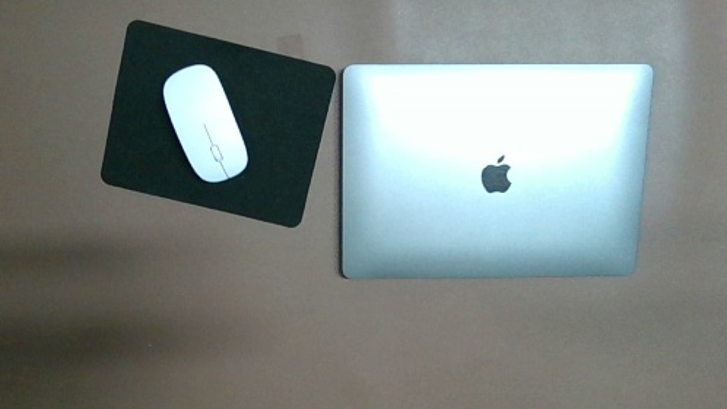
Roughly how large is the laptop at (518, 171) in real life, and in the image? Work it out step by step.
Actual size ~ 30.2 cm
Opposite edges: (342, 171), (643, 171)
Size in the image = 643 - 342 = 301 px
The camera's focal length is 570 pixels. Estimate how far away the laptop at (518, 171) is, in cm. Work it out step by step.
Distance = focal length * actual size / size in the image = 570 * 30.2 / 301 = 57.2 cm
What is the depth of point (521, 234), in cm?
57.3
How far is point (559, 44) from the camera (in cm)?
54.6
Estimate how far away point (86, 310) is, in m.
0.591
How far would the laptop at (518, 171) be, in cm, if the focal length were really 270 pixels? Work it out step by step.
Distance = focal length * actual size / size in the image = 270 * 30.2 / 301 = 27.1 cm
